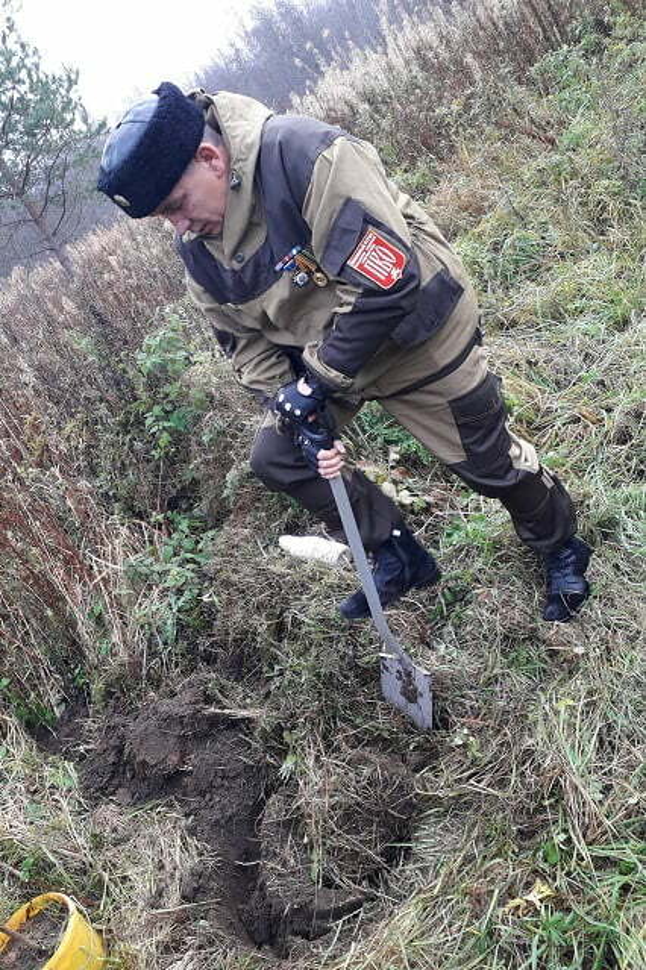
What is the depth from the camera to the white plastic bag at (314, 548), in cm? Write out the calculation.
Edges: (278, 542), (350, 556)
Real span parallel to the image plane ≈ 32.6 cm
Apparent span = √((350 - 278)² + (556 - 542)²) = 73 px
Focal length ≈ 750 px
Depth = focal length × real span / apparent span = 750 × 32.6 / 73 = 334.9 cm
